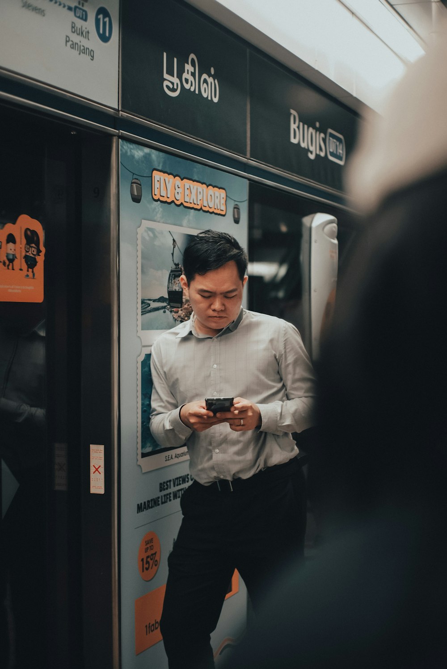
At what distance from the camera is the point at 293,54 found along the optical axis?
11.5ft

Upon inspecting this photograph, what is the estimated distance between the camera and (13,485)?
2.39 metres

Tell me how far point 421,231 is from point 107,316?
2059mm

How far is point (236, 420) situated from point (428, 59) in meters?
1.76

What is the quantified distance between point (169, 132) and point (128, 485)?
145 cm

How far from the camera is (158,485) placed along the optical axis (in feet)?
8.82

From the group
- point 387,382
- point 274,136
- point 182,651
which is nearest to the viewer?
point 387,382

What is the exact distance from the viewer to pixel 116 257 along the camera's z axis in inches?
95.1

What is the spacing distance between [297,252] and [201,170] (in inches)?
50.4

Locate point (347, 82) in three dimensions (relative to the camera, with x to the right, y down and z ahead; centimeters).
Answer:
(81, -166, 423)

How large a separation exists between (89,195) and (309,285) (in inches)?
72.1

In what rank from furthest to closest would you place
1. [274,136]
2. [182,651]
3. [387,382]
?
[274,136] → [182,651] → [387,382]

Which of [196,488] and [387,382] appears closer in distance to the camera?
[387,382]

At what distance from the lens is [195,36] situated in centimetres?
285

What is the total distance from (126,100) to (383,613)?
2.21 meters

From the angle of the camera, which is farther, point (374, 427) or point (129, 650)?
point (129, 650)

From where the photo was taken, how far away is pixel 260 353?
7.56ft

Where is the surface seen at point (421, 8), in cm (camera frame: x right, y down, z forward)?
(121, -200, 395)

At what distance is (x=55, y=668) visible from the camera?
247 centimetres

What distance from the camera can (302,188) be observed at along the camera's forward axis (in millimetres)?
3836

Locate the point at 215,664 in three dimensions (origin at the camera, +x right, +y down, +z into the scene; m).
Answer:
(-0.04, 1.51, 2.95)

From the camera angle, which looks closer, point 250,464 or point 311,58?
point 250,464

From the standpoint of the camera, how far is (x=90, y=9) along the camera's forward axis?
2258 mm
